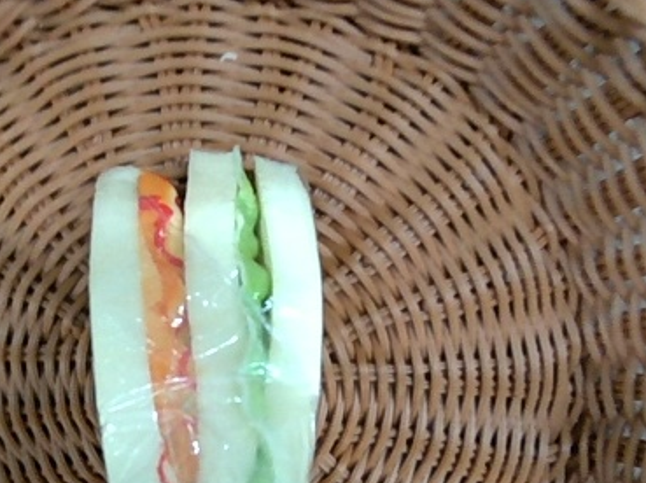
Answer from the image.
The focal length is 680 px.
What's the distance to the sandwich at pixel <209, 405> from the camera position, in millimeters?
approximately 136 mm
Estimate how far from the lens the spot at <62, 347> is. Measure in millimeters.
approximately 192 mm
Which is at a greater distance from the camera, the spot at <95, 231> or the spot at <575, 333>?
the spot at <575, 333>
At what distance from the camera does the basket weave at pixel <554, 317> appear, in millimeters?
approximately 198 mm
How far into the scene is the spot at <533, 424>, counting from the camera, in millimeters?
approximately 198 mm
